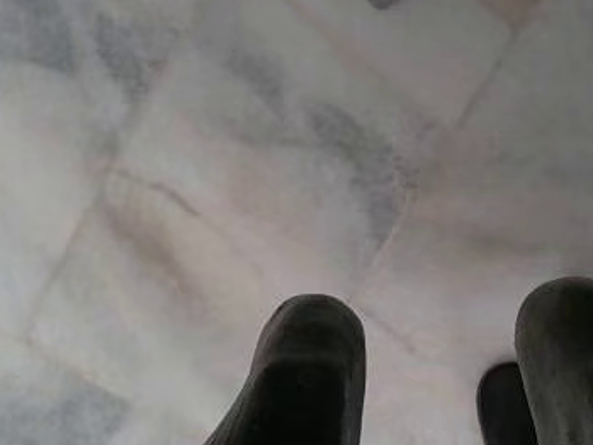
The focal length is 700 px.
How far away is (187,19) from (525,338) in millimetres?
675

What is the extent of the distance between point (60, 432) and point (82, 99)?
13.10 inches

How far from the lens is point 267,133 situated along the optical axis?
0.700 metres

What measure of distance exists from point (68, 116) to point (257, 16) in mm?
214

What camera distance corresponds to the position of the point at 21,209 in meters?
0.754

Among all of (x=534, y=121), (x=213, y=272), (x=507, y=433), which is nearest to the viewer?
(x=507, y=433)

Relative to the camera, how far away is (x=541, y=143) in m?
0.636

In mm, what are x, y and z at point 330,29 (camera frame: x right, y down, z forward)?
(34, -183, 696)

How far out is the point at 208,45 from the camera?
0.725m

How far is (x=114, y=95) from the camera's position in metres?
0.743

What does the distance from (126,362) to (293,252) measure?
199mm

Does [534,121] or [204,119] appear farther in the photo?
[204,119]

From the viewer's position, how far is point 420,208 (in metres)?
0.656

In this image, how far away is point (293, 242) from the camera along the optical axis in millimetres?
684

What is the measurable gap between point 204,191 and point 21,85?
222mm

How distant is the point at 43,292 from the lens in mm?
740

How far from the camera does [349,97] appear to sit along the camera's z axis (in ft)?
2.246

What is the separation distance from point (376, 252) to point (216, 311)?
16.6 cm

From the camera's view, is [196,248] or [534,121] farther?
[196,248]

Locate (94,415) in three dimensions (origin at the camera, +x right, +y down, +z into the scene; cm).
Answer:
(-19.9, 19.3, 71.6)

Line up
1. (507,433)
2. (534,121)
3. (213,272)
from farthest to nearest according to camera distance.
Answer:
(213,272) > (534,121) > (507,433)

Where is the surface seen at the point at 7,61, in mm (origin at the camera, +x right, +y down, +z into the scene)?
(-287, -159, 777)

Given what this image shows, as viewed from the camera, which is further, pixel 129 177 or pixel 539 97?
pixel 129 177
